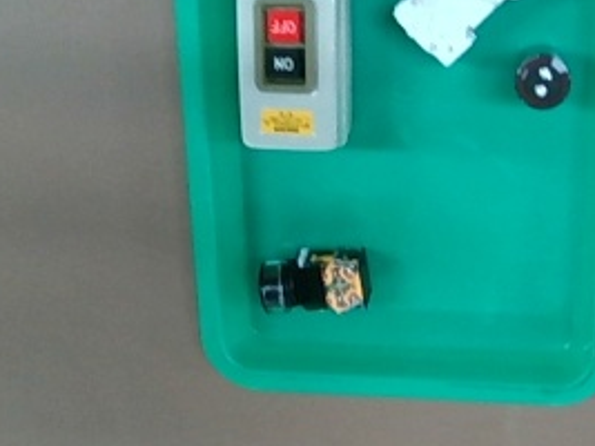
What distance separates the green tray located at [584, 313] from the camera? approximately 526 millimetres
